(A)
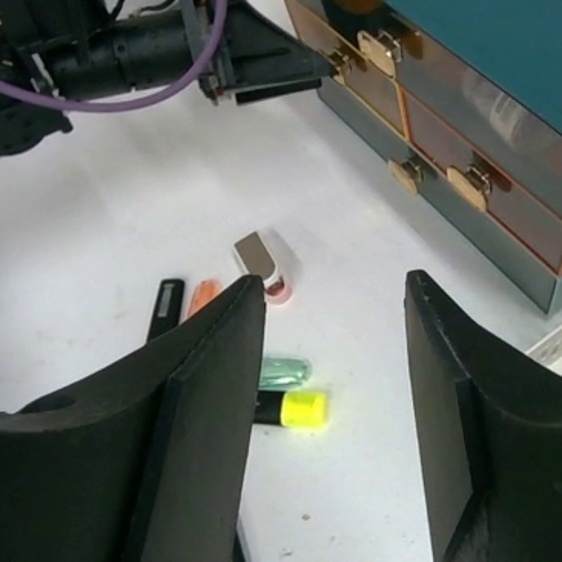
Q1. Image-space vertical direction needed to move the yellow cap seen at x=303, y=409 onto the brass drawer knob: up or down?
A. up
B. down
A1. A.

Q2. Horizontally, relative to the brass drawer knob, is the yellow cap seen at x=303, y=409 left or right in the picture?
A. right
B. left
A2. B.

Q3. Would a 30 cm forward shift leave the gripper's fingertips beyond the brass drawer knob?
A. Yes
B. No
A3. A.

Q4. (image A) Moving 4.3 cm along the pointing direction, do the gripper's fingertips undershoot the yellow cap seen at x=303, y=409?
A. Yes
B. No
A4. A.

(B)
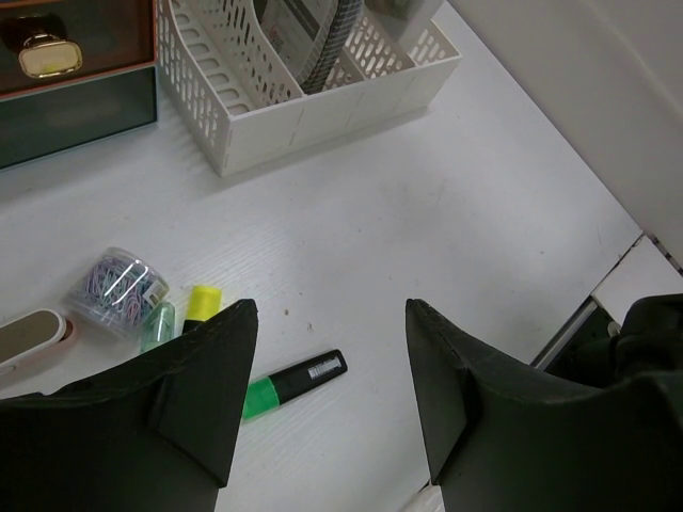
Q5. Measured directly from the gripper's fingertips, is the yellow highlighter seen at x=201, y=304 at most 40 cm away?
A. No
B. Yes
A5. B.

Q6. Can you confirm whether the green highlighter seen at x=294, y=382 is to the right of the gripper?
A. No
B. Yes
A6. A.

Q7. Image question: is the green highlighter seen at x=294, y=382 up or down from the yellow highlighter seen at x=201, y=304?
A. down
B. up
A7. A.

